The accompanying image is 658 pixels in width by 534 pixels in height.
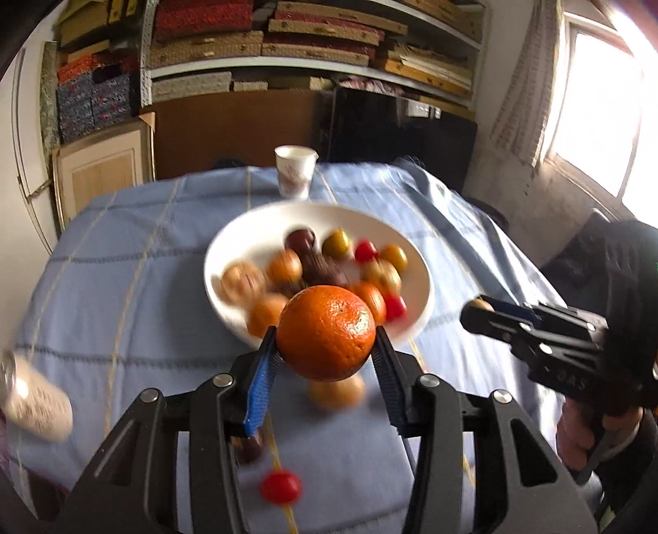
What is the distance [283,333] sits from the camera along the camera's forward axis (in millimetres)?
99

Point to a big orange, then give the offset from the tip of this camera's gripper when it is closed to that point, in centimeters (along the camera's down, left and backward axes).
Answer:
(327,332), offset (-1.2, -0.1, 3.7)

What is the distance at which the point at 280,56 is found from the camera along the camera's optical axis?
33.03 inches

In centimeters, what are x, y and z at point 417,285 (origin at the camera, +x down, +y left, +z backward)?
(1.7, -10.7, -28.0)

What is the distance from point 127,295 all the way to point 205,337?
127 millimetres

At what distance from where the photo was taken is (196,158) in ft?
3.336

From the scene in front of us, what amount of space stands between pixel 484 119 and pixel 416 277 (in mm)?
1620

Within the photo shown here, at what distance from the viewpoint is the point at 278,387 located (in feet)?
0.660

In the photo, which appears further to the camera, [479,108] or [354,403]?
[479,108]

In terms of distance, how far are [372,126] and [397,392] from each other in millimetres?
1288

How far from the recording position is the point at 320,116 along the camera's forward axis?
1.085m

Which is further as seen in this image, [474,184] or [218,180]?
[474,184]

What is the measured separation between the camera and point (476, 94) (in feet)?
3.776

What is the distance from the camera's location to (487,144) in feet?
4.041

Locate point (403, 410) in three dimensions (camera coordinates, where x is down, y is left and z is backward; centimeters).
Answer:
(4.1, -2.3, -6.3)

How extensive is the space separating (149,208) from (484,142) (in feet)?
5.822

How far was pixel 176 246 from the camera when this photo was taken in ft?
1.029

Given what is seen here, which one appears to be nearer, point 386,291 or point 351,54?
point 386,291
